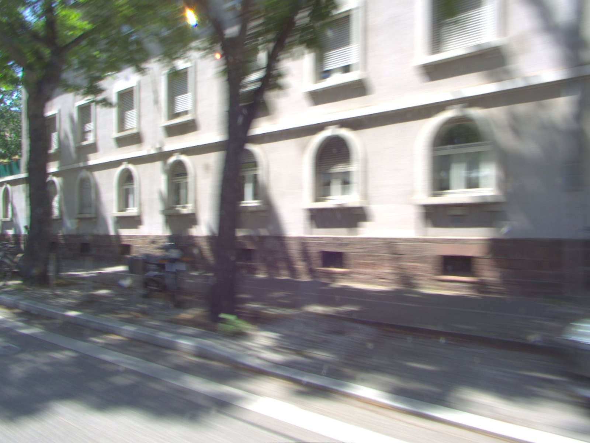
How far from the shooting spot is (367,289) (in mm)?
8041

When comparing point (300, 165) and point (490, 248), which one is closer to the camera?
point (490, 248)

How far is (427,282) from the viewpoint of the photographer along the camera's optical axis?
7.88 meters

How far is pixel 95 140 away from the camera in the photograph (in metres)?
15.6

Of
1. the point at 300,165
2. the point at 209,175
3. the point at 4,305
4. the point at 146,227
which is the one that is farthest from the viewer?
the point at 146,227

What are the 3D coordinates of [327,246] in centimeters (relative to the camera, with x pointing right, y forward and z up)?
(85, 930, -63)

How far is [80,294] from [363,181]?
6785 mm

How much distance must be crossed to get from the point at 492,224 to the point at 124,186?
13371 mm

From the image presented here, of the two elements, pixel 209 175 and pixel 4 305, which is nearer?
pixel 4 305

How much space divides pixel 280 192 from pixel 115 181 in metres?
8.18

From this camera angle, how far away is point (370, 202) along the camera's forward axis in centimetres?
873

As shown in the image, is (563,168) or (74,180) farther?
(74,180)

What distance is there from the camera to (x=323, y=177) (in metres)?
9.73

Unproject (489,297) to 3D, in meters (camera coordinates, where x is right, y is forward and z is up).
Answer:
(3.85, 6.99, -1.44)

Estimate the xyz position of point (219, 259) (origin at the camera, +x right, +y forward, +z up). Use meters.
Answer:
(-1.13, 5.48, -0.55)

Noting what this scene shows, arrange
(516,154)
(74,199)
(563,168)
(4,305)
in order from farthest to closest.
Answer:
(74,199) > (4,305) > (516,154) > (563,168)

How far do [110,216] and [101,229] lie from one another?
0.86 metres

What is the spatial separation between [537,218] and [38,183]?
443 inches

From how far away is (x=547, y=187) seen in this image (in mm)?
6732

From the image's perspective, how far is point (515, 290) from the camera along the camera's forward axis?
691 cm

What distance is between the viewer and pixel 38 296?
7.65 meters

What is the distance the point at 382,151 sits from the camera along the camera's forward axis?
8.57m

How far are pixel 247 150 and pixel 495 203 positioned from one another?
5030mm
